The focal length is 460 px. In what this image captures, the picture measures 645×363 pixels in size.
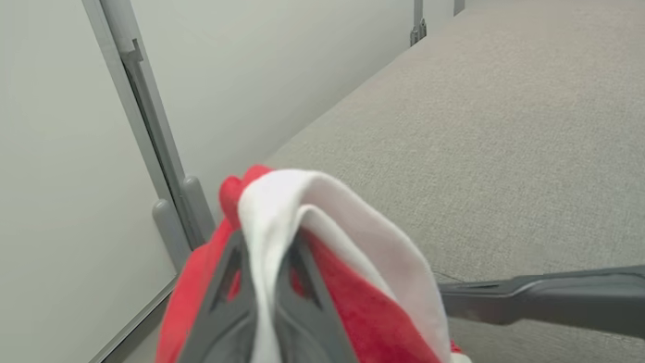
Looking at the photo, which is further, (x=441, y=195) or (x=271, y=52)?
(x=271, y=52)

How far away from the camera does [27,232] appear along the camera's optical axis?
1.876ft

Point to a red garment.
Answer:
[368, 334]

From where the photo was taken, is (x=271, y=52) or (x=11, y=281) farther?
(x=271, y=52)

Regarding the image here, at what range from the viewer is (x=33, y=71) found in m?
0.552

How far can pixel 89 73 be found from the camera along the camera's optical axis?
0.622 meters

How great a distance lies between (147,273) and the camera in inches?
30.37

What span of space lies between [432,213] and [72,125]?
49.6 centimetres

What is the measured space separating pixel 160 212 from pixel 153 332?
0.810 ft

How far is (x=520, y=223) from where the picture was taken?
425 millimetres

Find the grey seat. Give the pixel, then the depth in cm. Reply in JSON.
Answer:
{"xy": [564, 121], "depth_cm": 54.1}

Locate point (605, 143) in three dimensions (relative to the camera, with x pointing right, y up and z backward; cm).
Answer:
(29.4, 3.9, -49.9)

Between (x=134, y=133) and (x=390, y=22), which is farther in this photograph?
(x=390, y=22)

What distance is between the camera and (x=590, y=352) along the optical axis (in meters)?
0.352

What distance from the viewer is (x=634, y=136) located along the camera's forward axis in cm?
50.6

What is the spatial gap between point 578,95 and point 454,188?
24.1 centimetres

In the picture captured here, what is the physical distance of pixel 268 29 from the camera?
3.056ft

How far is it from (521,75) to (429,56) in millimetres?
204

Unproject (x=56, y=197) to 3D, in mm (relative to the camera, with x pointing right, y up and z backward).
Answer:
(-374, -22, -604)
